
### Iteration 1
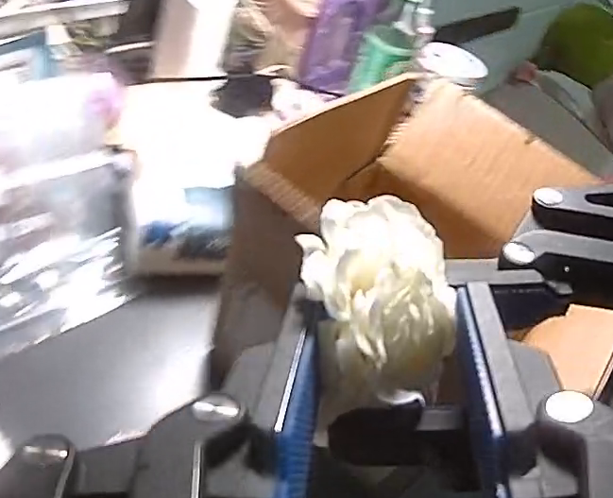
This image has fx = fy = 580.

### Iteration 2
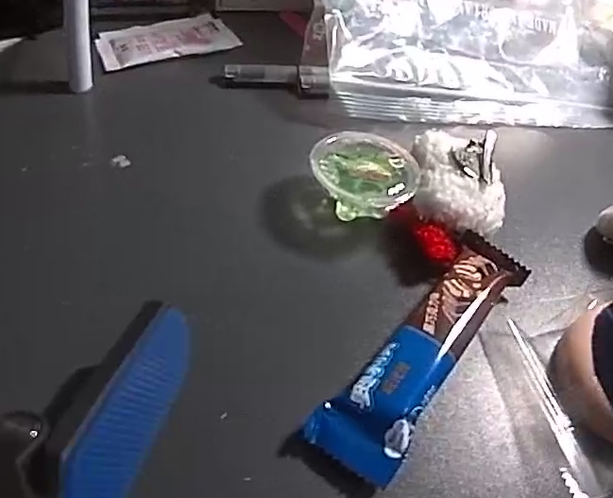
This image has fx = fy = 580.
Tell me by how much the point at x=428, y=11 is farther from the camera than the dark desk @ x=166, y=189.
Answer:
6.0 cm
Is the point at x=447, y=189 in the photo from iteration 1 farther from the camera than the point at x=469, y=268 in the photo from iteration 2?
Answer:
yes
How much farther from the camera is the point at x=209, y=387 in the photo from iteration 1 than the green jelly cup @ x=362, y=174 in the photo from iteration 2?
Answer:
12.7 cm
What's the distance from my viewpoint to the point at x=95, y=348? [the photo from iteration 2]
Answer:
19.3 cm
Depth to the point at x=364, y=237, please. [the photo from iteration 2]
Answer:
24.7 cm
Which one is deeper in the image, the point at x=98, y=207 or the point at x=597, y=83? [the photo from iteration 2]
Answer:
the point at x=597, y=83
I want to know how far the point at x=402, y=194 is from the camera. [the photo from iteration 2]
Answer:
24.4 cm
